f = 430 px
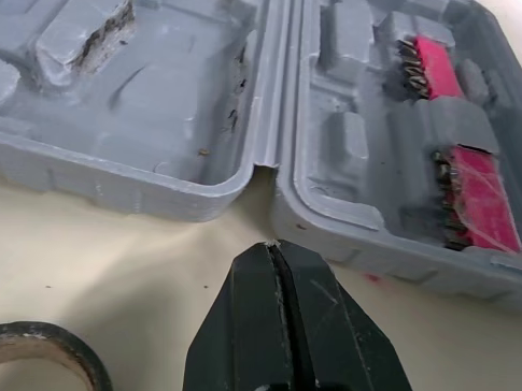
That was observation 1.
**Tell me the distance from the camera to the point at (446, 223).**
around 15.0cm

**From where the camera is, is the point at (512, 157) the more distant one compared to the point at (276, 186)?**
yes

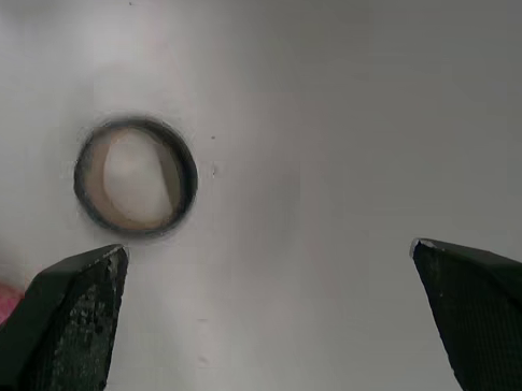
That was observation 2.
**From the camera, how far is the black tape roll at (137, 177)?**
around 14.9cm

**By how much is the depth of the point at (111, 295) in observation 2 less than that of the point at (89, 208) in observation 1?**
2.7cm

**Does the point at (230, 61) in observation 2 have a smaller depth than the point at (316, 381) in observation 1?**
no

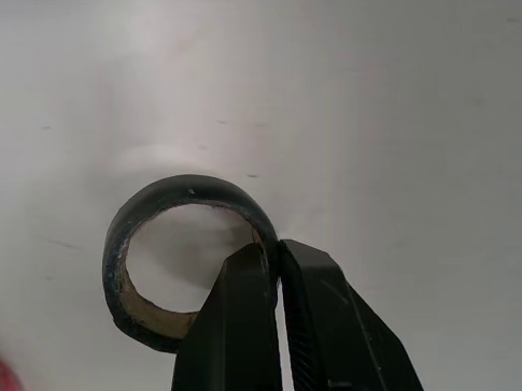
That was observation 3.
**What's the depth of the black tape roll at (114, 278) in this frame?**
around 9.2cm

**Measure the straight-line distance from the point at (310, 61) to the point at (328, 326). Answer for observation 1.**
around 13.3cm

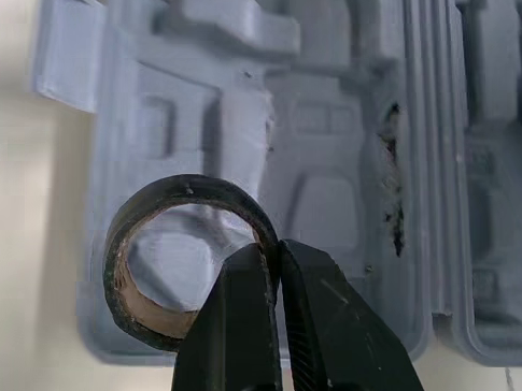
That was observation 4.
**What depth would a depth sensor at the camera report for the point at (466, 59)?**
around 19.1cm

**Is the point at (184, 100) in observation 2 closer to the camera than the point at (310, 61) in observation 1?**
yes

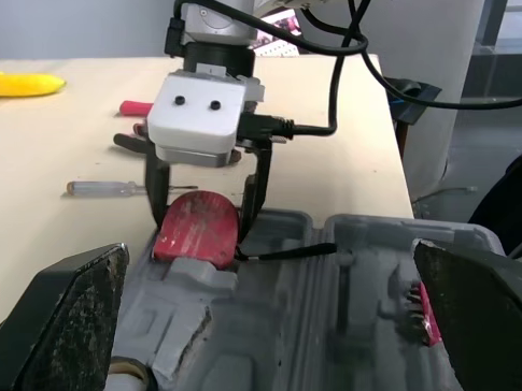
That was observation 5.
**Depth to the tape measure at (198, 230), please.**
around 31.4cm

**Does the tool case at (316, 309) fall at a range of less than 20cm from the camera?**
no

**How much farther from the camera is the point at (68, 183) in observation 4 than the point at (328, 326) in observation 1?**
8.6cm

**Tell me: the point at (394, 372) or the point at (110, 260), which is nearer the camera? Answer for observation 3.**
the point at (394, 372)

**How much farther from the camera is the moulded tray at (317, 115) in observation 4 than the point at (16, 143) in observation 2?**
2.5cm

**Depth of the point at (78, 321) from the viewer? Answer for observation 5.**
around 6.9cm

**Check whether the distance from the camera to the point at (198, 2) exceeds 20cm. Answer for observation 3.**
no

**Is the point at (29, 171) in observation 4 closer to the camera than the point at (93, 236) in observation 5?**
yes

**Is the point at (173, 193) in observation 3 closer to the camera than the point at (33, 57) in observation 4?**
yes

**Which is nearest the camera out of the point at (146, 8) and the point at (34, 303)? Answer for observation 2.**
the point at (34, 303)

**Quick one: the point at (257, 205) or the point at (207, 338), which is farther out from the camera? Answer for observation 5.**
the point at (257, 205)

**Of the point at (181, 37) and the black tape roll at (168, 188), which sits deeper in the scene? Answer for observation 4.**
the point at (181, 37)

